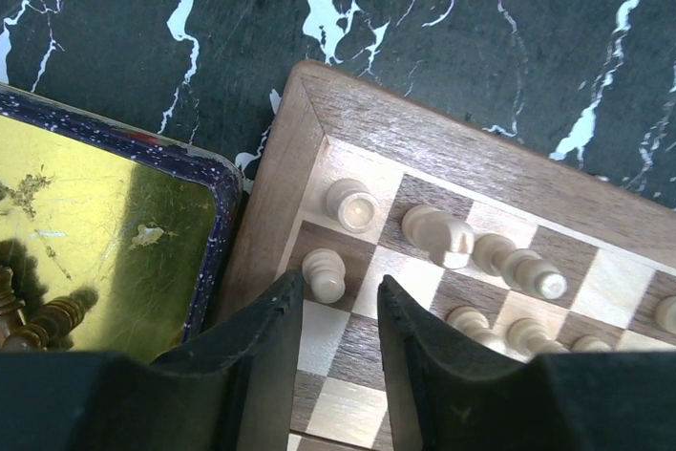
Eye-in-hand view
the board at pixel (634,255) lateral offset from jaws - Right: 12.7 cm.
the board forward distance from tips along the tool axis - 2.3 cm.
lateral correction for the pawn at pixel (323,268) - Left: 0.6 cm.
